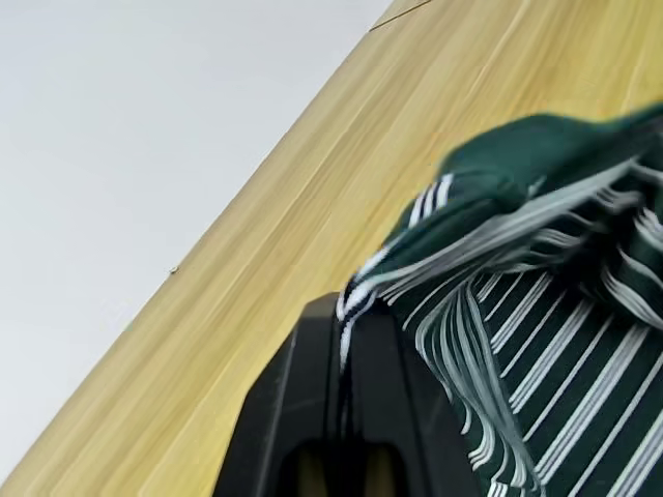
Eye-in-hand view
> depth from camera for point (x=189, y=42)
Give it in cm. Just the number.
59
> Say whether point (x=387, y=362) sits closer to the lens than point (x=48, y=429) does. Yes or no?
yes
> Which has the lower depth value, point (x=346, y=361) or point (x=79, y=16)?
point (x=346, y=361)
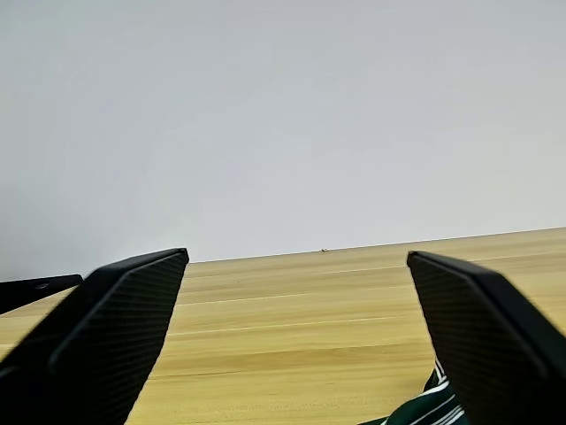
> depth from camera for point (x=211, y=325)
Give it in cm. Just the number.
39
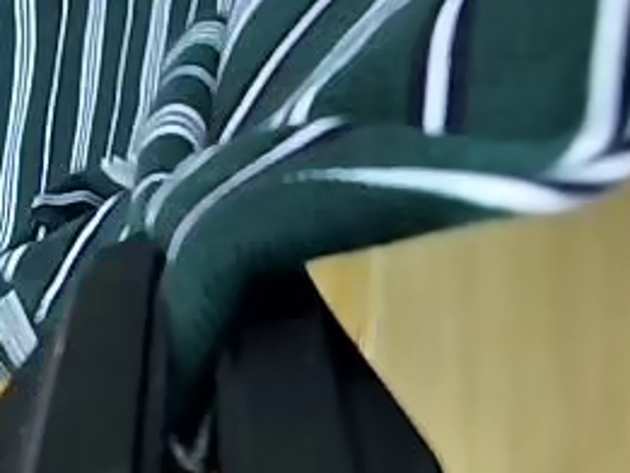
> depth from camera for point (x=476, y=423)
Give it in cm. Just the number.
21
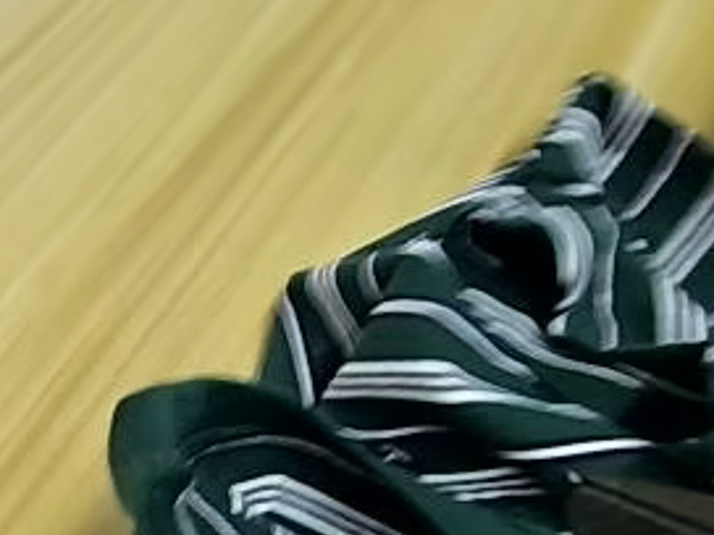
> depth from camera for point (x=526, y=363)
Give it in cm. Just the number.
22
